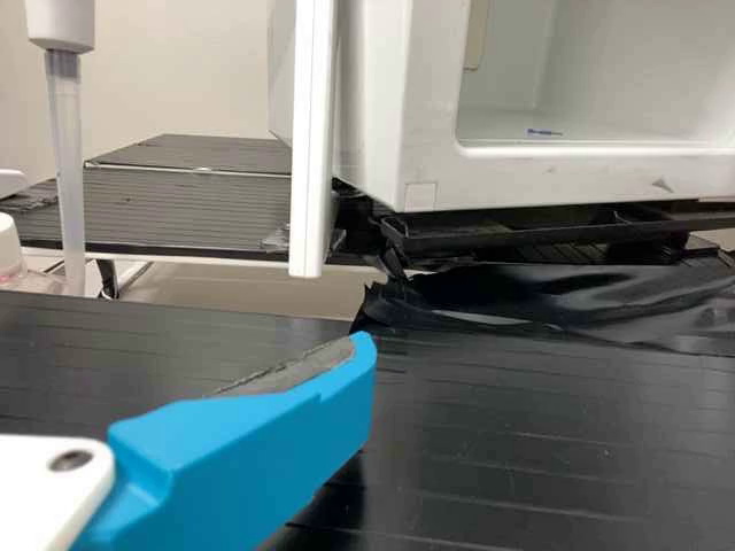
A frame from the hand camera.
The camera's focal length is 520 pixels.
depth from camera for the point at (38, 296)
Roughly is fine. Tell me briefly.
The point at (38, 296) sits about 0.27 metres away.

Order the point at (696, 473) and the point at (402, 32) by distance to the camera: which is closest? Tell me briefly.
It's the point at (696, 473).

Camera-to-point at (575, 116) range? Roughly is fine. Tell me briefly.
Looks like 0.52 metres.

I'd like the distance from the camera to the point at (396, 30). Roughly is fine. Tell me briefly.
The point at (396, 30) sits about 0.25 metres away.

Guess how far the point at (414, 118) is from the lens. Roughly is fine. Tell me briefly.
Close to 0.27 metres.

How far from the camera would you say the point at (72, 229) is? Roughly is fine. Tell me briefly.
Estimated at 0.29 metres.

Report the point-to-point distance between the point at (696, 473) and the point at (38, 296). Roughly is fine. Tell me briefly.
That's roughly 0.31 metres.

